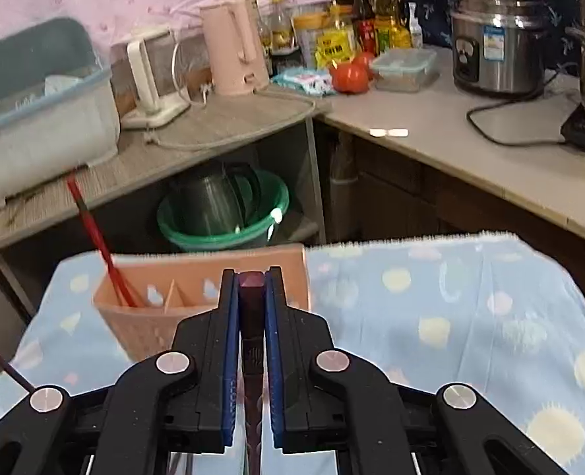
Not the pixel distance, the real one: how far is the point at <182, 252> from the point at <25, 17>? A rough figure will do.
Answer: 72 cm
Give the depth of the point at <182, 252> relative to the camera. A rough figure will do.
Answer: 104 cm
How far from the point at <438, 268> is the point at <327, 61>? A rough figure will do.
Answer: 75 cm
